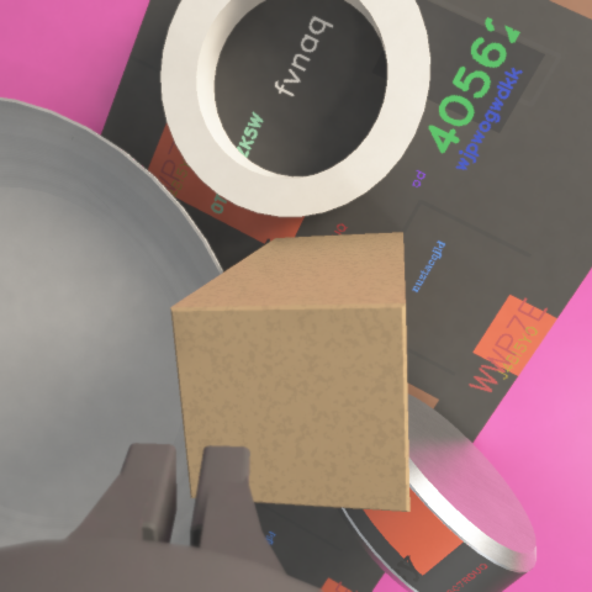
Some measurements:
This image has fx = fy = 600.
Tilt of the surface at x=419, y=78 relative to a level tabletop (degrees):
0 degrees
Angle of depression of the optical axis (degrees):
74 degrees
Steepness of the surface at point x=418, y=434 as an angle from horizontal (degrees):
90 degrees
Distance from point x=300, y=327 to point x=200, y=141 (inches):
5.2 inches
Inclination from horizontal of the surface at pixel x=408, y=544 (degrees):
13 degrees
